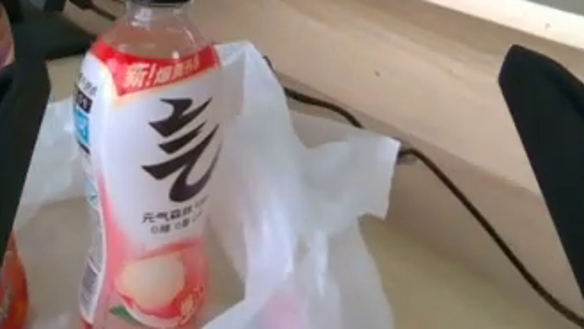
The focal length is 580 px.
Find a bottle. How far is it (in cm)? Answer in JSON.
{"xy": [151, 79], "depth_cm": 20.0}
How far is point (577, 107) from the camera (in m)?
0.100
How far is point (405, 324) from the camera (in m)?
0.325
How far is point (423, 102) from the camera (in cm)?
49.9
